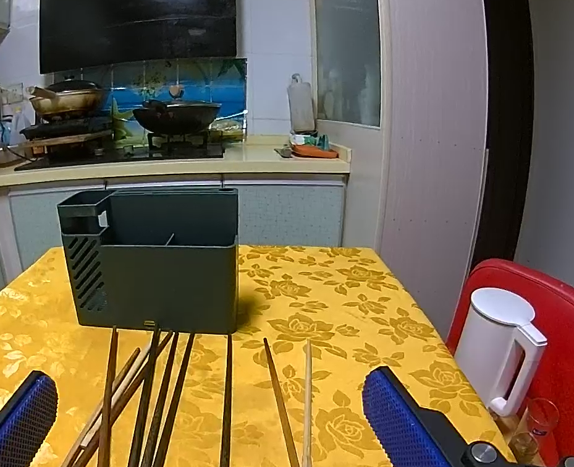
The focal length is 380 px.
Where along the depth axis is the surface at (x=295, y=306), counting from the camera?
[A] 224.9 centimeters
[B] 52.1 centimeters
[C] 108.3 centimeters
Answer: [B] 52.1 centimeters
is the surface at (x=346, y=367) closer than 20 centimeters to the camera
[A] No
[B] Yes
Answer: [A] No
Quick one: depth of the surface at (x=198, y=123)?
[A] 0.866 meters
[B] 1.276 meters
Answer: [B] 1.276 meters
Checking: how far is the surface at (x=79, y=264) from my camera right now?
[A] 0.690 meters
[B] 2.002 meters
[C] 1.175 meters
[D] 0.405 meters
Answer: [D] 0.405 meters
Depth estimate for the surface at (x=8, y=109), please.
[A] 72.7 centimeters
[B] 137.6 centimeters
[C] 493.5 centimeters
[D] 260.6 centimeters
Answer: [B] 137.6 centimeters
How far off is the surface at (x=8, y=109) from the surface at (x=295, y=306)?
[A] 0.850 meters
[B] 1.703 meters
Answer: [B] 1.703 meters
